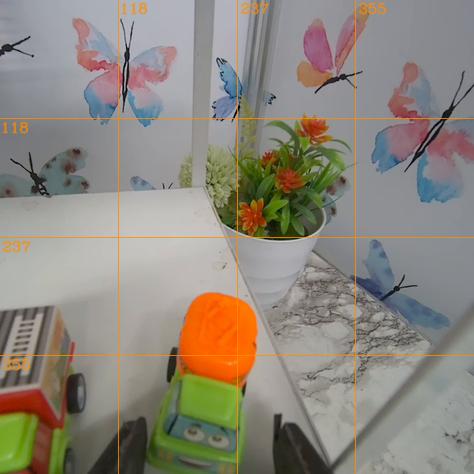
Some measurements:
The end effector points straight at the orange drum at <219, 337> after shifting 0.4 centimeters to the right and 2.9 centimeters up.
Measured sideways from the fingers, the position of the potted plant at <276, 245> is 6.2 centimeters to the right.
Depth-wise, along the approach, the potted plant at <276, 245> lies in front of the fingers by 18.0 centimeters.
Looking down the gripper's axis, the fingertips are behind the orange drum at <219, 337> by 1.0 centimeters.
